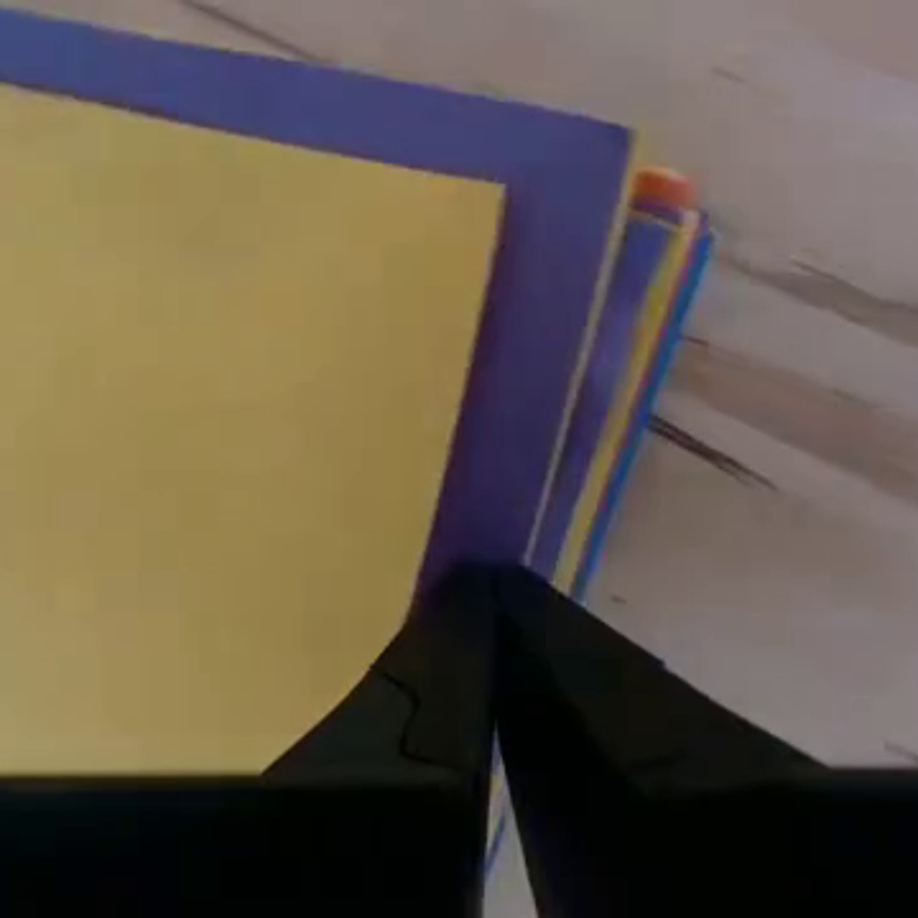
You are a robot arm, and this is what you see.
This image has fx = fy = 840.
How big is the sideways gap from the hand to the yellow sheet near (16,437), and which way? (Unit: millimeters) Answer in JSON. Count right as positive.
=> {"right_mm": -65}
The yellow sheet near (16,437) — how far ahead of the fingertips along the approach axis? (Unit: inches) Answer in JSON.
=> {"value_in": 0.4}
